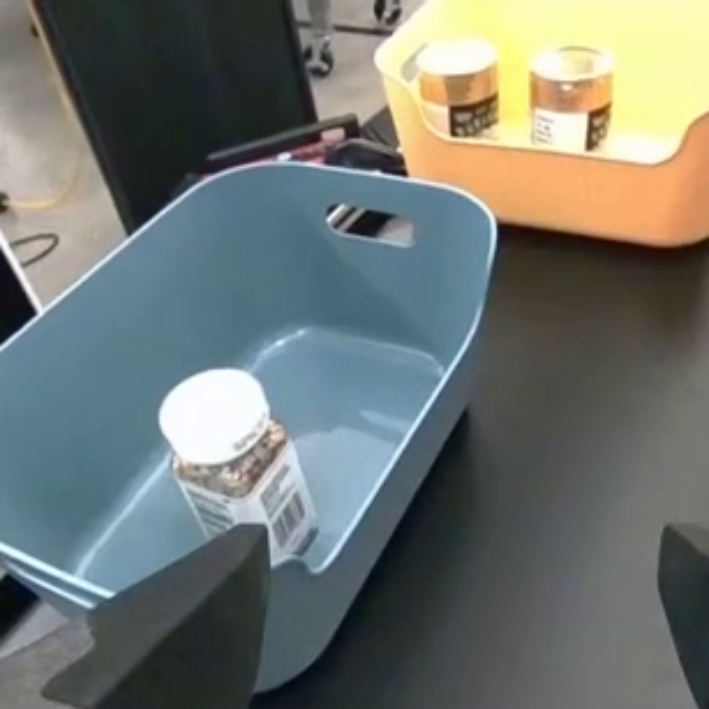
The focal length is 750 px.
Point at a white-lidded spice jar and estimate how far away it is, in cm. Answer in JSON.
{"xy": [236, 463], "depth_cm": 32.1}
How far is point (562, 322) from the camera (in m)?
0.501
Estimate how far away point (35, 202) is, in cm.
258.8
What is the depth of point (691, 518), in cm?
38.7
